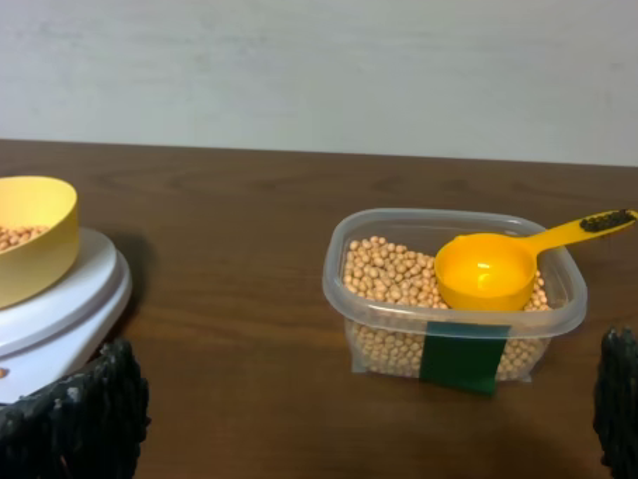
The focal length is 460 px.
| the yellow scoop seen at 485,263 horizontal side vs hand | right |
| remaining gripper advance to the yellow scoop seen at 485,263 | 18.9 centimetres |
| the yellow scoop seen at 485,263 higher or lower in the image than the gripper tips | higher |
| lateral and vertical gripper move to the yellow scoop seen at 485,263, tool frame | right by 8.0 centimetres and down by 7.6 centimetres |
